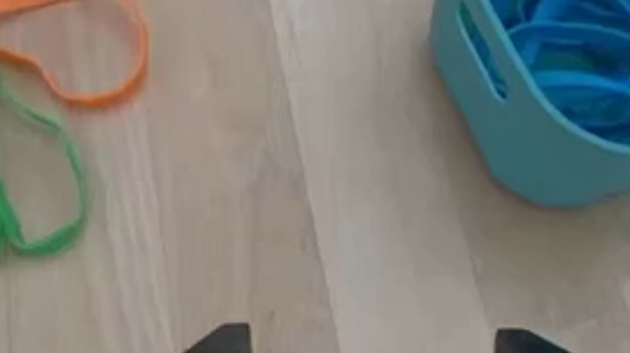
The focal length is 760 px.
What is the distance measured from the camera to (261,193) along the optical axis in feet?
0.785

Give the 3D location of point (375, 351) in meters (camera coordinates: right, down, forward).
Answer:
(0.018, 0.052, 0.221)

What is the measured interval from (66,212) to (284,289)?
0.071 m

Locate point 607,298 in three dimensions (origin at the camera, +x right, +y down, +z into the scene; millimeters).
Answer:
(92, 39, 236)

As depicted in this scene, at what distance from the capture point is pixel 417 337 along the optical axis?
0.736 ft

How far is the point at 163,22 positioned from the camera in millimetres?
263

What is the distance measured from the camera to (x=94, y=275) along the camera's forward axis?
0.728 feet

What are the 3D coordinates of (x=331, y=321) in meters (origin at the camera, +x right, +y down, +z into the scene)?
(0.005, 0.044, 0.224)

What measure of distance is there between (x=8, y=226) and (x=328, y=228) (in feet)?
0.317

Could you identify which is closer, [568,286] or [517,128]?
[517,128]

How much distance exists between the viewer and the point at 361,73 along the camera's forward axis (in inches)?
10.34

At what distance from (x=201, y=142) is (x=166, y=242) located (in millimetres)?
36

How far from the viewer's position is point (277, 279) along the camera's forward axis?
22.8 cm

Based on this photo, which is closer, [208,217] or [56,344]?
[56,344]

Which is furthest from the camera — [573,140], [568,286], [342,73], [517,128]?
[342,73]

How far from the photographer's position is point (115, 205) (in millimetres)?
232

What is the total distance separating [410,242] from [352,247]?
19 millimetres

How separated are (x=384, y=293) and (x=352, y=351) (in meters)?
0.021

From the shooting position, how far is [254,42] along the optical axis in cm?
26.4

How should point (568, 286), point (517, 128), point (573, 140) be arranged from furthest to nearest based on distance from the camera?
point (568, 286)
point (517, 128)
point (573, 140)

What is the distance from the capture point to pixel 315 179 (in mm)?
243

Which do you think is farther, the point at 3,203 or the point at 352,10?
the point at 352,10

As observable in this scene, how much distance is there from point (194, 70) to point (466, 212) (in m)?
0.101
